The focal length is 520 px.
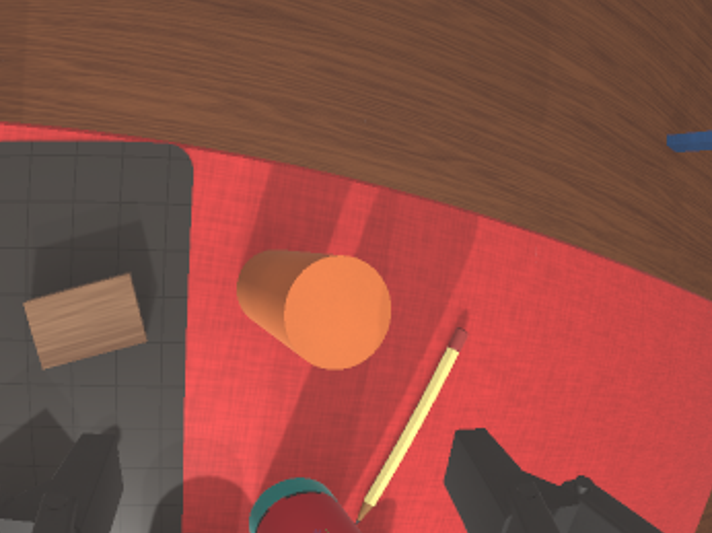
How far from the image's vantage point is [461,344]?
267mm

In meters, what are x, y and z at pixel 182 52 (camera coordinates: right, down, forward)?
(-0.318, -0.430, 0.918)

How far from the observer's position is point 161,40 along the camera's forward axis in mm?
901

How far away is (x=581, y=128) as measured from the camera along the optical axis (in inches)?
52.35

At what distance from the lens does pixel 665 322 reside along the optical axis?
35.5 cm

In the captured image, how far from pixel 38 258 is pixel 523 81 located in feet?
4.230

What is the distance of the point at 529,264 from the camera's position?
29.2 cm

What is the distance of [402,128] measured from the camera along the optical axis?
110.8 centimetres

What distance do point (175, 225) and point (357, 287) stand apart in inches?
3.83

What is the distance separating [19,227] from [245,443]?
14.5cm

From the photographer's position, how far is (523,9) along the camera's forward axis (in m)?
1.243

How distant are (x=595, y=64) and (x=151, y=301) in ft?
5.025

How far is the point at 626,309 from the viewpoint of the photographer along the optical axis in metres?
0.332

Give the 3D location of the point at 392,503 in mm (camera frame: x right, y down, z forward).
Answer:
(24, 129, 266)
